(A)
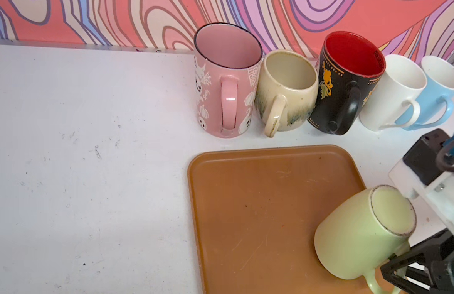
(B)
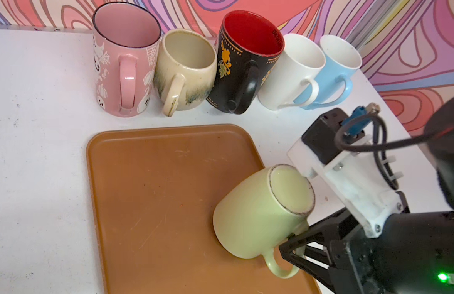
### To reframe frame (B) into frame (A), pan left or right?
left

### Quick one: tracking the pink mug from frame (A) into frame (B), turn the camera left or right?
left

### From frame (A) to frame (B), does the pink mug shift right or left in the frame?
left

